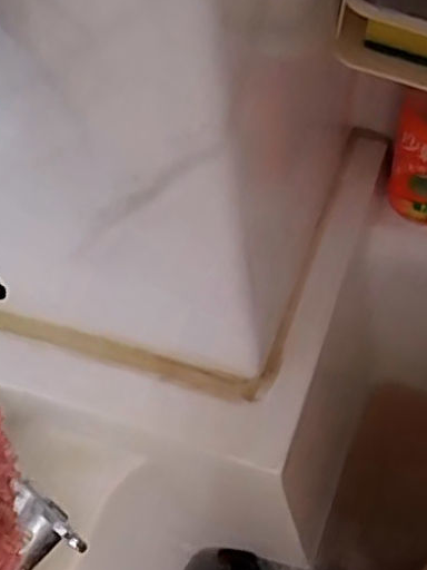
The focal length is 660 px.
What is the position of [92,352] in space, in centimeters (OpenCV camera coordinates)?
(-7.6, 4.3, 44.4)

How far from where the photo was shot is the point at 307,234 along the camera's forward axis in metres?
0.489

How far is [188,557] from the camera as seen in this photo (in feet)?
1.726

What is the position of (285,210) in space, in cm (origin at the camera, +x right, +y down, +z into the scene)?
(5.3, -5.4, 47.9)

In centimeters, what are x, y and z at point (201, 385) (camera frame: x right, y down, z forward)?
(-0.6, 6.3, 42.0)

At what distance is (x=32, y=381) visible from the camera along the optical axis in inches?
17.12

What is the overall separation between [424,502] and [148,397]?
29.9cm

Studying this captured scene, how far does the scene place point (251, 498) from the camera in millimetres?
440

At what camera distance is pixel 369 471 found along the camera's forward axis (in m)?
0.584

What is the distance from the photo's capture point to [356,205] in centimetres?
49.4

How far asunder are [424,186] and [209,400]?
208mm

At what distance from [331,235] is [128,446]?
20.8 cm

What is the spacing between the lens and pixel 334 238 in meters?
0.493

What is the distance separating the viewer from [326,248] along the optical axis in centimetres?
49.2

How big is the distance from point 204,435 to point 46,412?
11.0 cm

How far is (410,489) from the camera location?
57.5 centimetres
